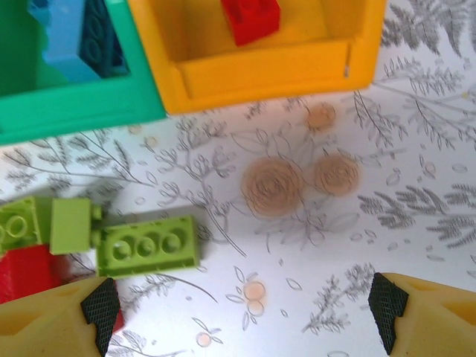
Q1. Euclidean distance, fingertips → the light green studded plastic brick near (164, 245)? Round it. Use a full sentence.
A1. The Euclidean distance from the gripper fingertips to the light green studded plastic brick near (164, 245) is 4 in.

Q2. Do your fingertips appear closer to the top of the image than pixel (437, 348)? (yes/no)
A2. Yes.

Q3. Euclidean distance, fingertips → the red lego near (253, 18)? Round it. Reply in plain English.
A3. Distance from the fingertips to the red lego near (253, 18): 7 in.

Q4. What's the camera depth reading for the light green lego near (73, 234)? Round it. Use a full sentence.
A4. From where the picture was taken, the light green lego near (73, 234) is about 6 in away.

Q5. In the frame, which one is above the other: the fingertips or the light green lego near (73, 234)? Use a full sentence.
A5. In the frame, the light green lego near (73, 234) is above the fingertips.

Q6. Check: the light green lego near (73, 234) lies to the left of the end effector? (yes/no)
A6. yes

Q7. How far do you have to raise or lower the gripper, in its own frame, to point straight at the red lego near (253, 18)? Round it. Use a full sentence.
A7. The up/down offset of the red lego near (253, 18) from the tool axis, in the gripper's frame, is 3 in up.

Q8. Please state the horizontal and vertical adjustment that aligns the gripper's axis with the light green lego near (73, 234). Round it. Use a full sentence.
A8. In the end effector's frame, pointing the fingers straight at the light green lego near (73, 234) calls for a shift of 4 in to the left and 1 in down.

